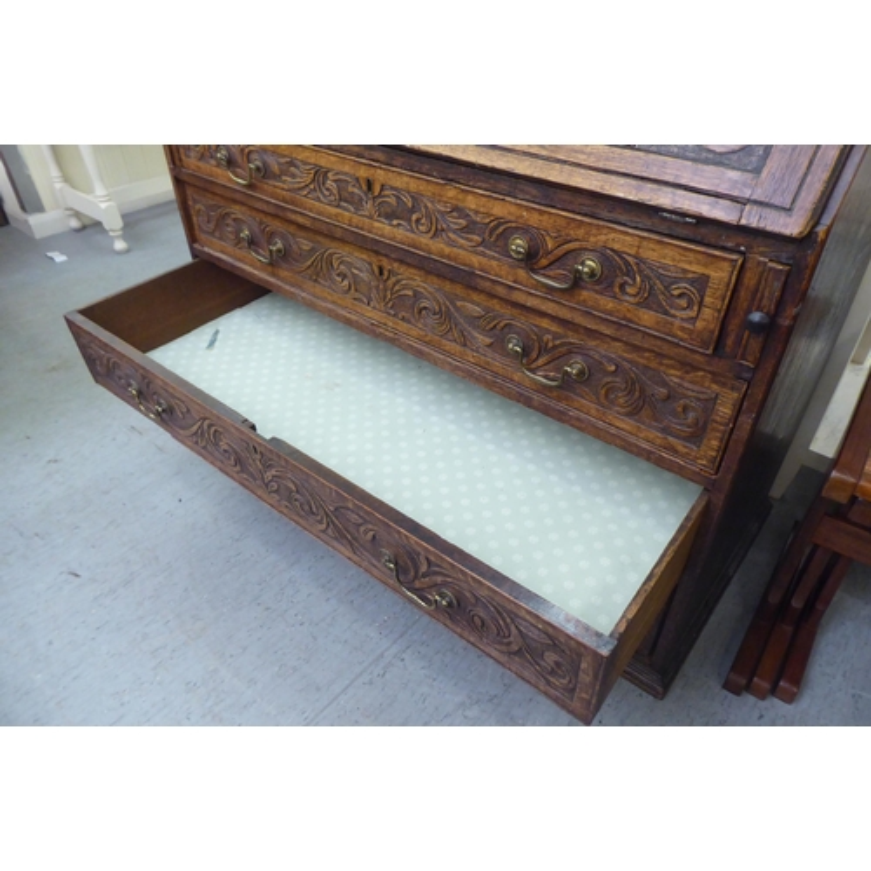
Estimate how far the open drawer near [411, 471] lies from the drawer front near [361, 513] in the physical scene. In feet, please.
0.5
Estimate how far the point at [641, 673] lies from the point at [767, 680] in the physical scene. In feet, please.
0.6
Estimate how far the point at [605, 338] lies from the point at [401, 485] in the physical scene. In feet, please.
1.1
Of the point at [767, 680] and the drawer front near [361, 513], is the latter farther from the camera? (yes/no)
No
